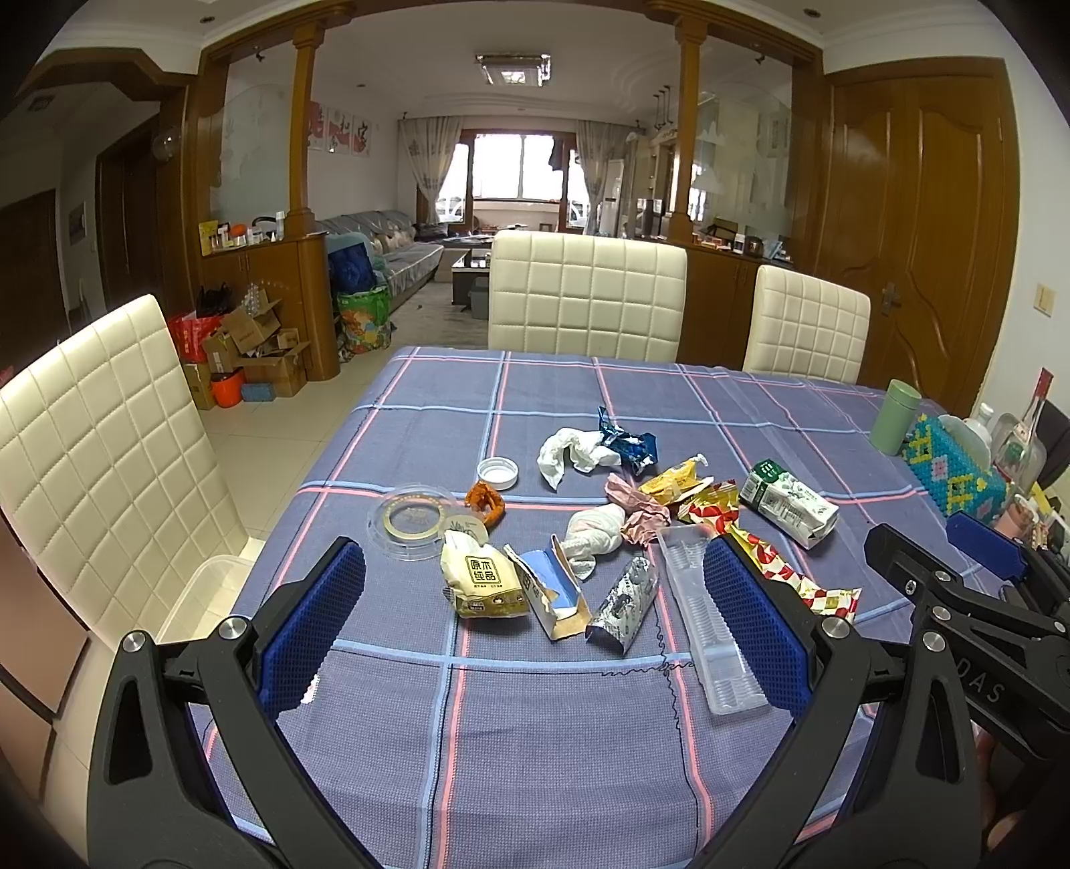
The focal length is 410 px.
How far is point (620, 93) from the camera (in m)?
3.381
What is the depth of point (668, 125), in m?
3.168
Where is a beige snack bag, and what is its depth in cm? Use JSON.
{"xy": [483, 583], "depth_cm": 26.2}
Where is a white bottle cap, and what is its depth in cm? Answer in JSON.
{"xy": [499, 473], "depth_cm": 40.8}
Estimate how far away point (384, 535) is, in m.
0.332
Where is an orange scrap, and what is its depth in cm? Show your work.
Position in the image: (487, 503)
Endpoints: (471, 487), (501, 521)
Span in the image = √((501 − 471)² + (521 − 487)²) = 45 px
Actual span ≈ 4.1 cm
Distance from the camera = focal length × actual span / span in the image = 410 × 4.1 / 45 = 37.4 cm
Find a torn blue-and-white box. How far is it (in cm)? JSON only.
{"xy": [552, 592], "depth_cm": 28.6}
